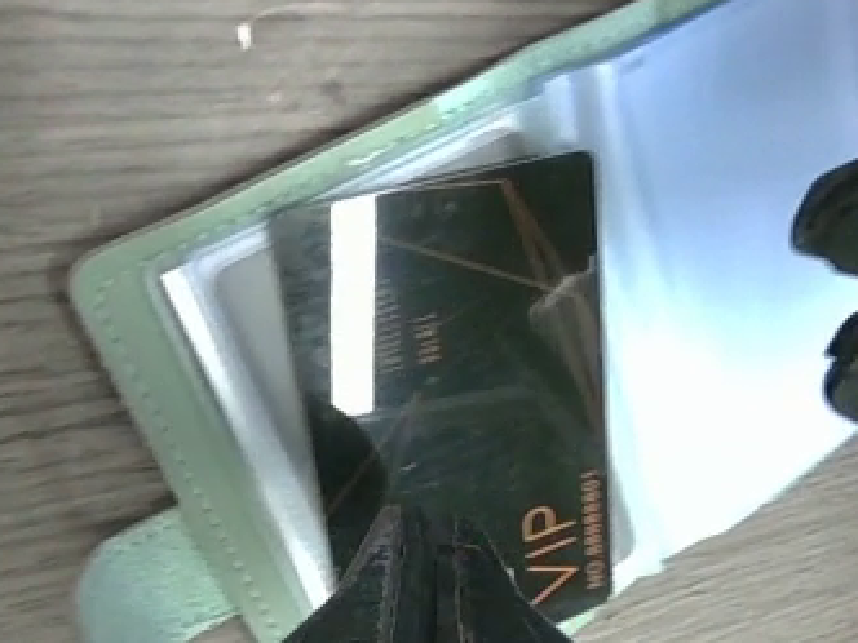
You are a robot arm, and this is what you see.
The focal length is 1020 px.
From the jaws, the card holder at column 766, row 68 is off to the right as seen in the photo.
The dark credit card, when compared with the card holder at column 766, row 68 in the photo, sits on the left.
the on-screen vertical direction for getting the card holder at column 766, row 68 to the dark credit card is down
